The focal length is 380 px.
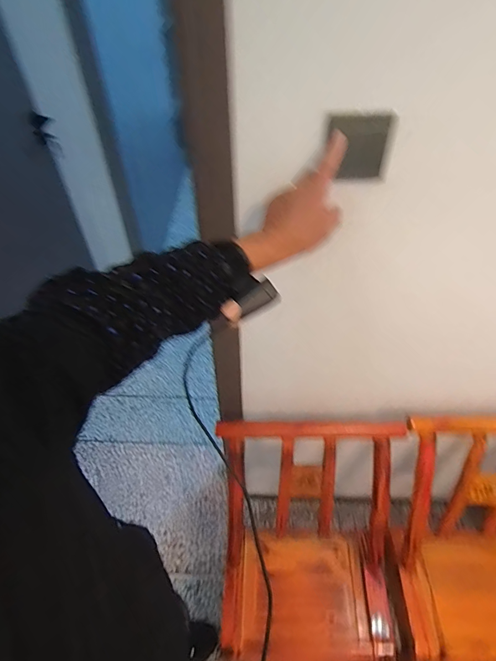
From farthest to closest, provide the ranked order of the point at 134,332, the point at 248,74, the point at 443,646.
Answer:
1. the point at 443,646
2. the point at 248,74
3. the point at 134,332

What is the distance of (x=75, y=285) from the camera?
1.200ft

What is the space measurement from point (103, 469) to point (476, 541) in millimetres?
2032

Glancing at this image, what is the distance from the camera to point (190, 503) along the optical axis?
2.088 metres

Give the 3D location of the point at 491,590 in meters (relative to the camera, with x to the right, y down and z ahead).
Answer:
(0.704, 0.751, 1.110)

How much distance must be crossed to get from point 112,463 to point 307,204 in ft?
7.720

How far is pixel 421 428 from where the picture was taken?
1.016 metres

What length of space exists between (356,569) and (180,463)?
1263 mm

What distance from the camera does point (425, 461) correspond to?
1025mm

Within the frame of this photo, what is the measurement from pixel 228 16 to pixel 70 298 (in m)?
0.434

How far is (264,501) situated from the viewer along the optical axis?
1924 millimetres

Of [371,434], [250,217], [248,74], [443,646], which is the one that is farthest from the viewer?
[443,646]

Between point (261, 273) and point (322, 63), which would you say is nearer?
point (261, 273)

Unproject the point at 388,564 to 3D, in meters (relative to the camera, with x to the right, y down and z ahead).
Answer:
(0.445, 0.741, 1.216)

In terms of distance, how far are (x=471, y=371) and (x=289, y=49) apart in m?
1.190

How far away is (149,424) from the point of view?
8.407 ft

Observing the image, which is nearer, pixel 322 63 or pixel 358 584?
pixel 322 63

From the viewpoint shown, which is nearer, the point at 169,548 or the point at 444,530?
the point at 444,530

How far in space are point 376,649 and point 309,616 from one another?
0.207 metres

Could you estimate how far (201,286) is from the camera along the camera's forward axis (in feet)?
1.447

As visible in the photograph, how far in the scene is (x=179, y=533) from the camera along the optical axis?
198.9 centimetres

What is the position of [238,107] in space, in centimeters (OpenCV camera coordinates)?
(-1.5, -33.7, 58.5)

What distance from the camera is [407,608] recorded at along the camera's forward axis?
1.161 meters
